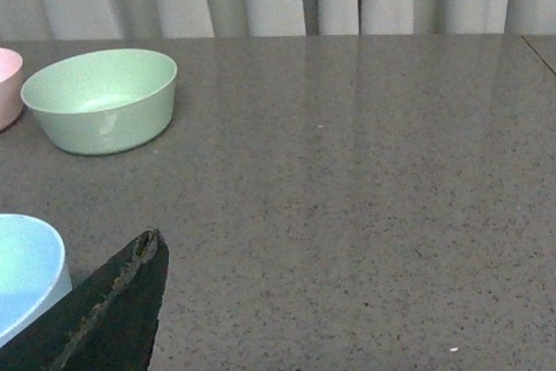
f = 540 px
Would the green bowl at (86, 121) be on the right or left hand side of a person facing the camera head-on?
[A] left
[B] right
B
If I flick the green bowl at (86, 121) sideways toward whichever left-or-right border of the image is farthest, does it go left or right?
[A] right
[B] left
A
